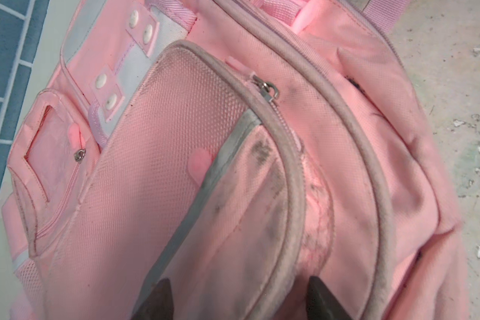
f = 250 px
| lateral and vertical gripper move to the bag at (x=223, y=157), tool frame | left by 0.5 centimeters, up by 3.2 centimeters |
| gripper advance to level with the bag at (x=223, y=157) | 3.4 centimeters |
